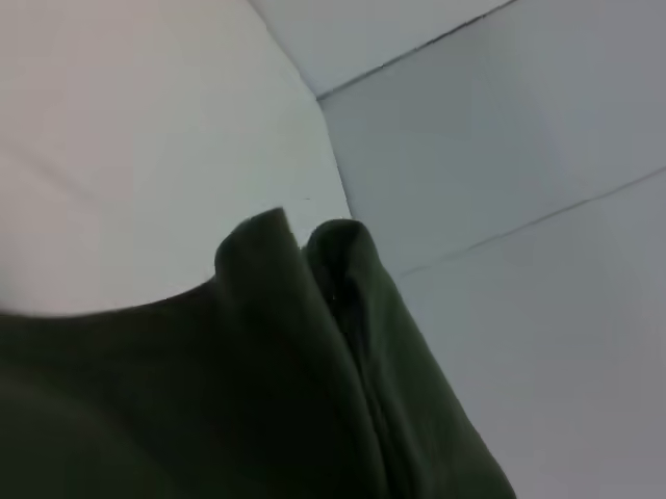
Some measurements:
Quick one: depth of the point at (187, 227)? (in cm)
47.2 centimetres

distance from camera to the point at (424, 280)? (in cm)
91.2 centimetres

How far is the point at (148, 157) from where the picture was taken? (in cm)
46.0 centimetres

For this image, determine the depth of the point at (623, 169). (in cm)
84.4 centimetres

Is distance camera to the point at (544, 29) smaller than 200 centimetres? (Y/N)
Y

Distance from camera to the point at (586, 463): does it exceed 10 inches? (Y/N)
Y

